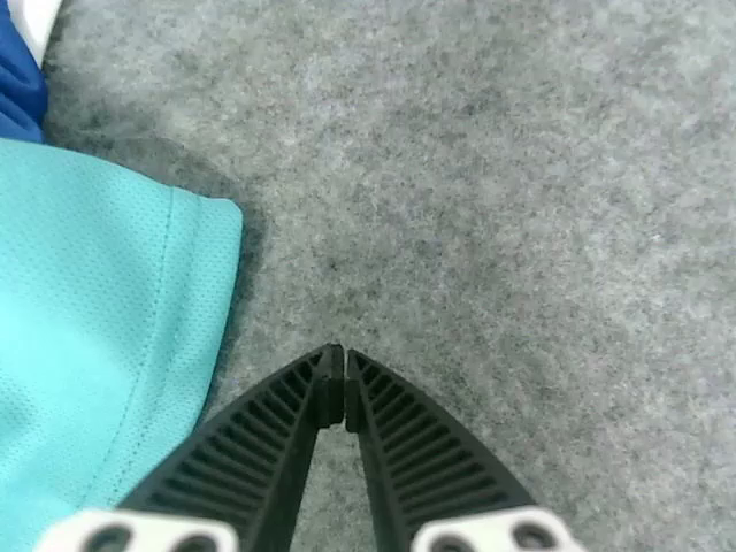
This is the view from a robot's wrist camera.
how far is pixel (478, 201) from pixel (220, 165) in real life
Approximately 0.074 meters.
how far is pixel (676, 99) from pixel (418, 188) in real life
Approximately 0.073 meters.
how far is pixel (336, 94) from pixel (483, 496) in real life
Approximately 0.112 meters.
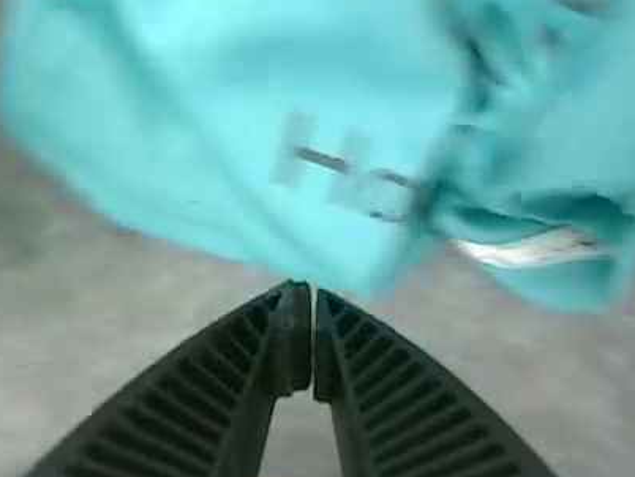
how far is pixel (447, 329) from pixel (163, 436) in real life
Approximately 0.142 meters.
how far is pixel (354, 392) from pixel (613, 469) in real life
Approximately 0.165 meters.
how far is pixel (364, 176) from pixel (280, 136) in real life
Approximately 0.022 meters.
